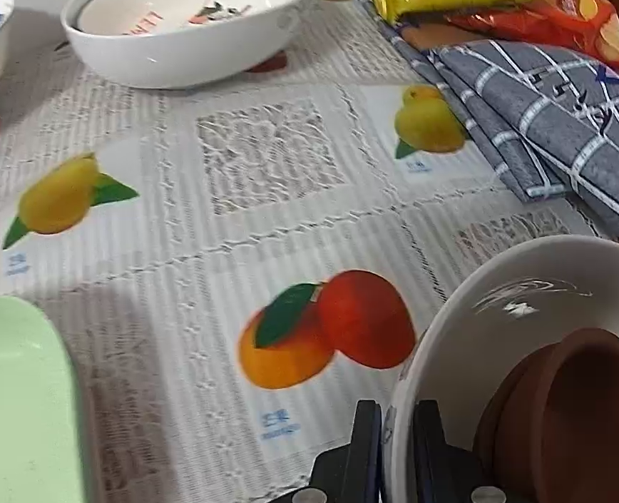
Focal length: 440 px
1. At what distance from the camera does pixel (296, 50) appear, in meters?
The camera is 0.339m from pixel (296, 50).
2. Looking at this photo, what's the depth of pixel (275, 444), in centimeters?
Pixel (275, 444) sits about 17.3cm away.
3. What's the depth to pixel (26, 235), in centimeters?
The depth is 21.9cm.
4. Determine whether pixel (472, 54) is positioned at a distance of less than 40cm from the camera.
Yes.
